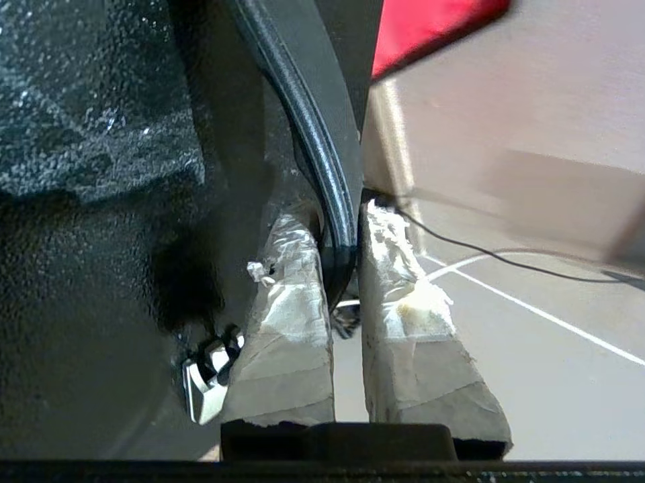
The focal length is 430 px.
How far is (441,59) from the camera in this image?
35.9cm

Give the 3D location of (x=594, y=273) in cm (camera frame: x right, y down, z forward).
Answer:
(31.0, 3.7, 50.6)

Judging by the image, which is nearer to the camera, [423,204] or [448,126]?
[448,126]

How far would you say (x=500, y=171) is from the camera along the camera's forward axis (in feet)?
1.450

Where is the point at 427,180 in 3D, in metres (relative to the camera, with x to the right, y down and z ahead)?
(0.126, -0.073, 0.530)

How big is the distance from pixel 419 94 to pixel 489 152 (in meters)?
0.089

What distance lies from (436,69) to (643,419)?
1.952 ft

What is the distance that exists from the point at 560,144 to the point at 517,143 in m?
0.036

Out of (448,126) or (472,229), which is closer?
(448,126)

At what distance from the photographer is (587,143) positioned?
13.91 inches

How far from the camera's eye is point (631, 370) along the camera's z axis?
647 mm

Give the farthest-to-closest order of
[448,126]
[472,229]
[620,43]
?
[472,229] > [448,126] > [620,43]

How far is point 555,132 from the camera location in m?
0.361

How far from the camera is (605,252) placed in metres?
0.461

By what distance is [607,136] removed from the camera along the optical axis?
338 mm

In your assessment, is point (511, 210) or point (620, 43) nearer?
point (620, 43)

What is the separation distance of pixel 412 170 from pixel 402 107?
0.344 feet

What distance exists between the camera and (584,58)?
0.967ft

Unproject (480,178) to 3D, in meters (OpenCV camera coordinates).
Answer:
(0.168, -0.067, 0.469)

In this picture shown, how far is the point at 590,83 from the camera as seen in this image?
307 millimetres

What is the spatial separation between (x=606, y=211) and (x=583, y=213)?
0.074ft

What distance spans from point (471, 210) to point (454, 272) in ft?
0.690

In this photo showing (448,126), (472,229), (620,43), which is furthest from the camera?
(472,229)
